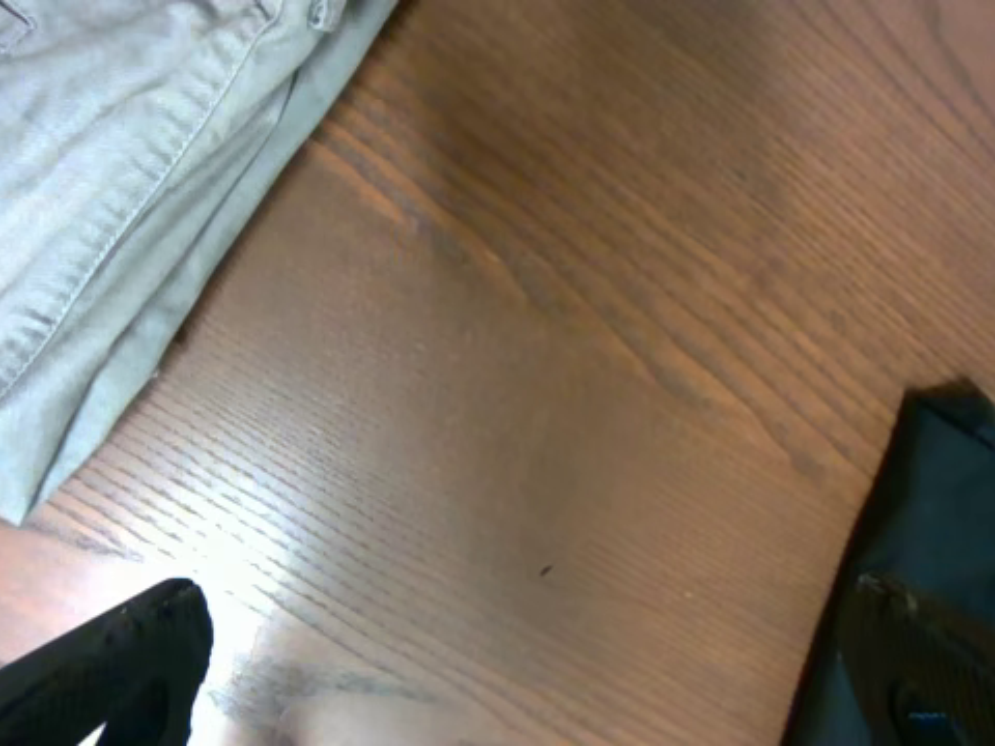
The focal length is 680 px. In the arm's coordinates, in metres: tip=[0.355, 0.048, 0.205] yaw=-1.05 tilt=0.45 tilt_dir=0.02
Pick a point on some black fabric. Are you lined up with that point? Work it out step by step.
Black fabric: pixel (981, 529)
Spot straight below the gripper: (415, 417)
Offset right in the picture ~ 0.311 m
Offset up in the picture ~ -0.068 m
Picture right, in the arm's axes = (cos(yaw), sin(yaw)) = (cos(-1.05), sin(-1.05)) = (0.498, -0.867)
Picture up, in the arm's axes = (-sin(yaw), cos(yaw)) = (0.867, 0.498)
Move = offset right * picture right + offset up * picture up = 0.311 * (0.498, -0.867) + (-0.068) * (0.867, 0.498) = (0.096, -0.304) m
Goal = tip + move = (0.355, 0.048) + (0.096, -0.304) = (0.451, -0.256) m
Distance to move = sqrt(0.096**2 + (-0.304)**2) = 0.319 m
Lined up (within 0.02 m)? 0.319 >= 0.02, so no
